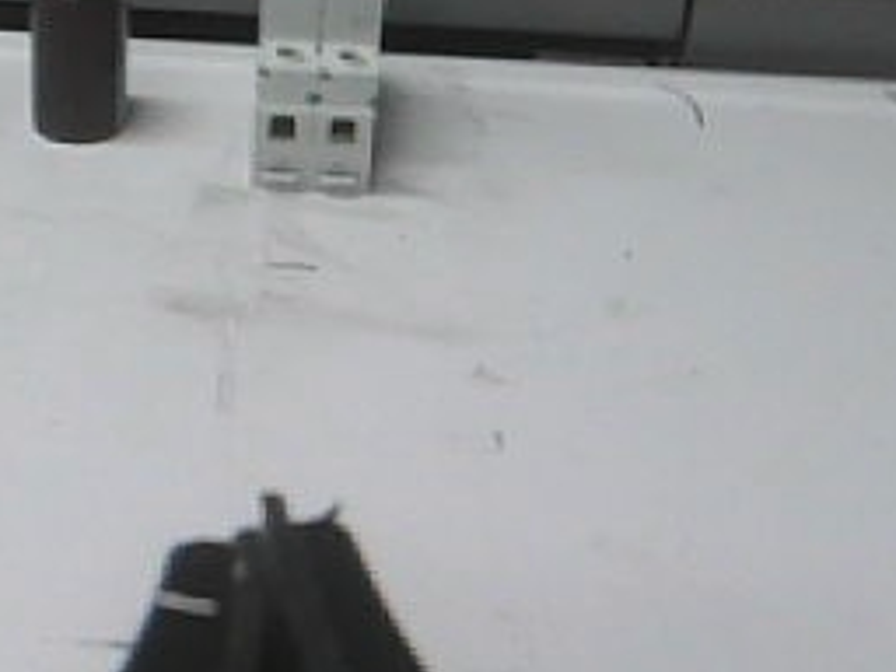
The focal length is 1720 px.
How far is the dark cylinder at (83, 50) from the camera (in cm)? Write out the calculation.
Actual size ≈ 2.7 cm
Opposite edges: (33, 50), (124, 50)
Apparent size = 124 - 33 = 91 px
Depth = focal length · actual size / apparent size = 1720 · 2.7 / 91 = 51.0 cm
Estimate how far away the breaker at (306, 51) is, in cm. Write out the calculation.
Actual size ≈ 3.4 cm
Opposite edges: (261, 48), (380, 56)
Apparent size = √((380 - 261)² + (56 - 48)²) = 119 px
Depth = focal length · actual size / apparent size = 1720 · 3.4 / 119 = 49.1 cm
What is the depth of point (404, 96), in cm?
56.1
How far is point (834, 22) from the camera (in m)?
0.577
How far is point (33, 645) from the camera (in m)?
0.354
